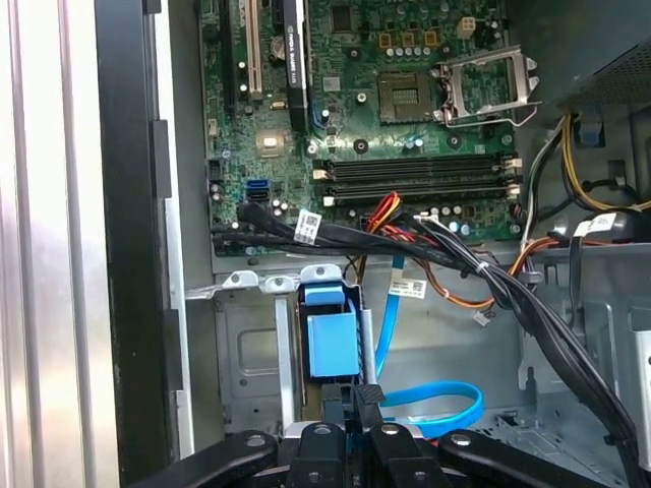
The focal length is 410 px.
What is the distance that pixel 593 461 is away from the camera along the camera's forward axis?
0.258 meters

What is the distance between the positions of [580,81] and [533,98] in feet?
0.148

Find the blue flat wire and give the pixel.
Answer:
[458,419]

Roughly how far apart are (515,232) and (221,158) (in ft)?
0.779

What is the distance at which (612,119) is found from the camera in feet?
1.085

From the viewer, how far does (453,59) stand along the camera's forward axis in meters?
0.319

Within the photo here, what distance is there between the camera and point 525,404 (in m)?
0.332

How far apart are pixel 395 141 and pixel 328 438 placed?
10.11 inches

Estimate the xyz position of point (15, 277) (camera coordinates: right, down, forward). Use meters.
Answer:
(-0.249, 0.023, 0.323)

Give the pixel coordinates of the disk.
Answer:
(331, 341)

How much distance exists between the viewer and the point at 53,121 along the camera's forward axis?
0.328m

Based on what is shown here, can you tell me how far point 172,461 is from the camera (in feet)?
0.505

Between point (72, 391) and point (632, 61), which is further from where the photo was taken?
point (72, 391)

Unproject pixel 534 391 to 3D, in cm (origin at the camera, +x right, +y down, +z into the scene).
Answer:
(17.6, 11.9, 33.2)

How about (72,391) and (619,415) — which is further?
(72,391)

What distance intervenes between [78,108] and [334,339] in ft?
0.988

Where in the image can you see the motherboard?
(366, 101)

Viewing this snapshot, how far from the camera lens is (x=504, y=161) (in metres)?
0.309

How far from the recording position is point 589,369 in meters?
0.214

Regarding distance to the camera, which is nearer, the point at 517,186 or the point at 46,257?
the point at 517,186
